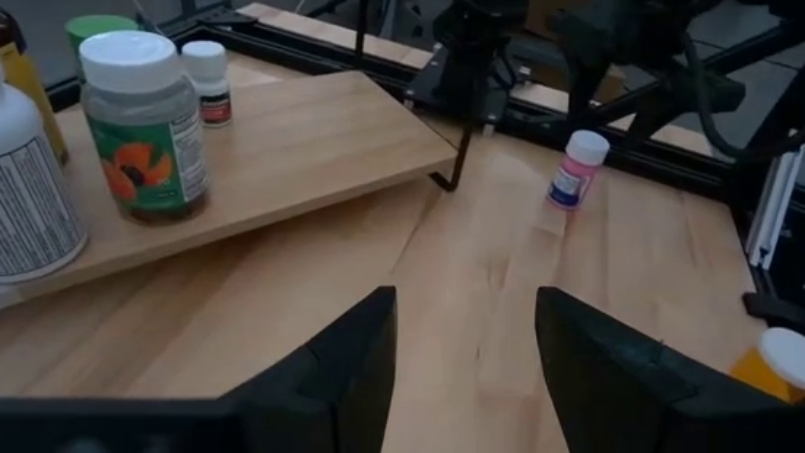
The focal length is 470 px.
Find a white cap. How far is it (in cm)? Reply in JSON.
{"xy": [129, 59], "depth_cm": 26.2}
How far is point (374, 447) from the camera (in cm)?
8.4
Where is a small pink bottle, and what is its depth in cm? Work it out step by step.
Position in the image: (588, 149)
Edges: (561, 208), (594, 133)
Span in pixels = √((594 − 561)² + (208 − 133)²) = 82 px
Actual span ≈ 8.3 cm
Depth = focal length × actual span / span in pixels = 470 × 8.3 / 82 = 47.6 cm
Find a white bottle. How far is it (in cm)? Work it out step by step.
Position in the image: (203, 51)
Edges: (200, 41), (221, 126)
Span in pixels = √((221 − 200)² + (126 − 41)²) = 88 px
Actual span ≈ 7.2 cm
Depth = focal length × actual span / span in pixels = 470 × 7.2 / 88 = 38.5 cm
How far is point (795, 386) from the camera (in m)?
0.305
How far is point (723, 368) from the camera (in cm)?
38.2
